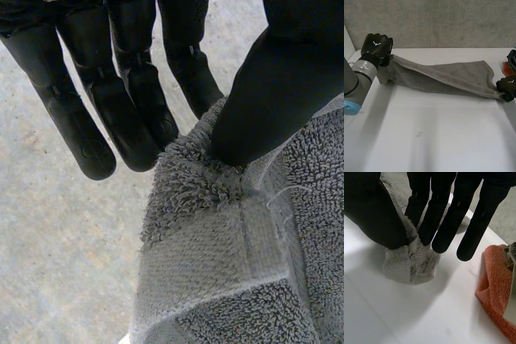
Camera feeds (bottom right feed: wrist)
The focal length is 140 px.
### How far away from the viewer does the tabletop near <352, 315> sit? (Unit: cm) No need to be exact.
Close to 9 centimetres.

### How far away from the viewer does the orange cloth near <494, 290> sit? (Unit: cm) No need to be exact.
Close to 17 centimetres.

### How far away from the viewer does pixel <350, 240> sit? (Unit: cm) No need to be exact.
Close to 13 centimetres.

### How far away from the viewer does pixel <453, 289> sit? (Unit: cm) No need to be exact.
Close to 17 centimetres.

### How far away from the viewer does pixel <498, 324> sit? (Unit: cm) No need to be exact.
Close to 17 centimetres.

